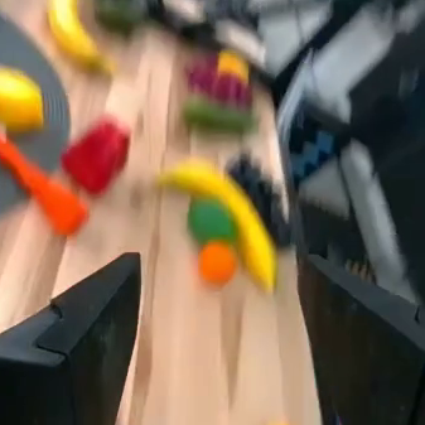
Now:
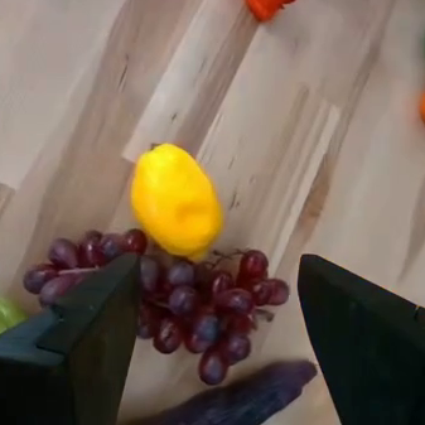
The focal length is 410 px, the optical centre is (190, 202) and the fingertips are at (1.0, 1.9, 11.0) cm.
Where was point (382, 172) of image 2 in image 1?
[189, 324]
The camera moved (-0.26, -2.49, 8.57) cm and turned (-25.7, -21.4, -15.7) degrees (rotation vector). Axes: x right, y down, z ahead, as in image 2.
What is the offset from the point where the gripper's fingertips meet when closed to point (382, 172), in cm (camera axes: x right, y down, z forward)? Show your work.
Same point in image 1: (189, 324)
Lens distortion: small
Without the rotation = (189, 324) rotated by (25.7, 21.4, 15.7) degrees = (339, 155)
Shift in x = 339 - 382 = -43 px
Pixels from centre = 339 - 190 = 149 px
Depth = (focal length * move right - pixels from centre * move ahead) / shift = (410 * (-0.26) - 149 * 8.57) / (-43) = (-106.6 - 1276.93) / (-43) = -1383.53 / (-43) = 32.2 cm
Right of the camera ≈ 15.3 cm
Down from the camera ≈ -2.4 cm
From the fingertips = (right, down, depth) - fingertips = (15.3, -2.4, 32.2) - (1.0, 1.9, 11.0) = (14.3, -4.3, 21.2) cm
Between the fingers? no
